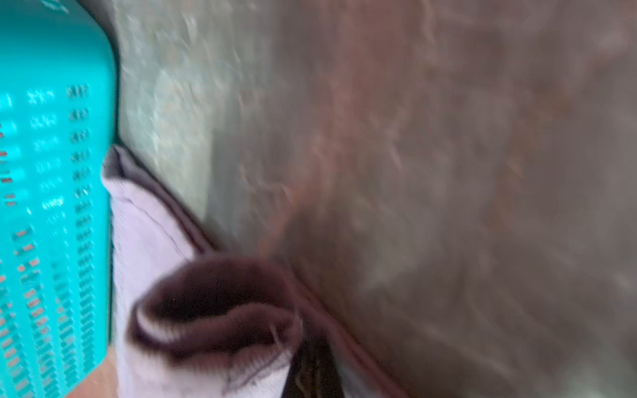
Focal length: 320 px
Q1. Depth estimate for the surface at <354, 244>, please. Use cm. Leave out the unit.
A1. 8.6

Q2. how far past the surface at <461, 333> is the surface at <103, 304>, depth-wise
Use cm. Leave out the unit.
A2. 15.9

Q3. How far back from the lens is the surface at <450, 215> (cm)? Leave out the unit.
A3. 6.8

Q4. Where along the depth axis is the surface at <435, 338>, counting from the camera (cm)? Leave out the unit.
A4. 7.8

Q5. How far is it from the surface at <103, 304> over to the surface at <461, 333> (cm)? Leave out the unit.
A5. 25.5

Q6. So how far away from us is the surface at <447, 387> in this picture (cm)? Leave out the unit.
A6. 7.9

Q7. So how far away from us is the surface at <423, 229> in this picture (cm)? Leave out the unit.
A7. 7.3

